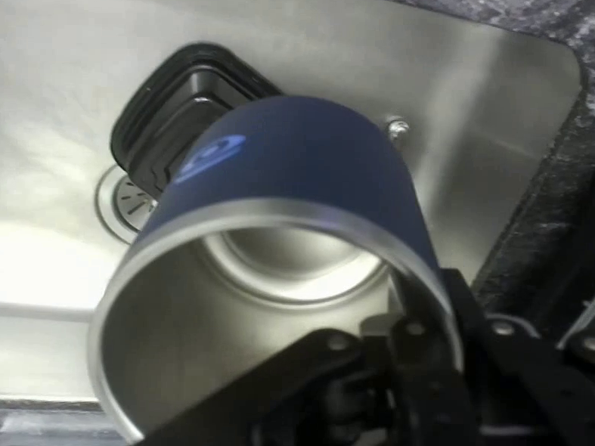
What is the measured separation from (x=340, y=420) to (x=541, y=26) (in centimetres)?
29.4

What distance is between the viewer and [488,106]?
46.8cm

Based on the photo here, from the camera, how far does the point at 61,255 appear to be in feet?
1.941

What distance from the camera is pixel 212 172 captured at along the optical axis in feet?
0.483

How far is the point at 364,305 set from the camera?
215 mm

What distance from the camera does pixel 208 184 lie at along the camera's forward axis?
0.461 feet

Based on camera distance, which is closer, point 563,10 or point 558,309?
point 563,10

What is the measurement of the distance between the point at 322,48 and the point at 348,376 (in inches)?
15.82

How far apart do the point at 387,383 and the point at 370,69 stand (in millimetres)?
405

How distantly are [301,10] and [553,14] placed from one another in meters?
0.202

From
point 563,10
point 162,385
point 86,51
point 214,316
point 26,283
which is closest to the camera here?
point 162,385

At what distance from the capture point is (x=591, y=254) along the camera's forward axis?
39.2 cm

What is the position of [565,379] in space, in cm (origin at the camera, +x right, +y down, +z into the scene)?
(4.9, 2.8, 9.7)

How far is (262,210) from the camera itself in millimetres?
125

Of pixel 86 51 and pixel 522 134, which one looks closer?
pixel 522 134

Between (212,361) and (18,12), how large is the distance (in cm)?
36.8

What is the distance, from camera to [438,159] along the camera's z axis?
523 mm

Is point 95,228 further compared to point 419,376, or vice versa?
point 95,228

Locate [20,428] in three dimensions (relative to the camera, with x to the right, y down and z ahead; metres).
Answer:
(-0.259, 0.194, 0.533)

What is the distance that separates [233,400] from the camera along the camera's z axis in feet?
0.331

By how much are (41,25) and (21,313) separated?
0.302 m

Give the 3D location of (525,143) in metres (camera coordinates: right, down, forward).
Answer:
(0.176, -0.062, 0.421)

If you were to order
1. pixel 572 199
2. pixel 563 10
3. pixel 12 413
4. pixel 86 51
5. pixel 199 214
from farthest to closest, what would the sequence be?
pixel 12 413 > pixel 86 51 > pixel 572 199 > pixel 563 10 > pixel 199 214
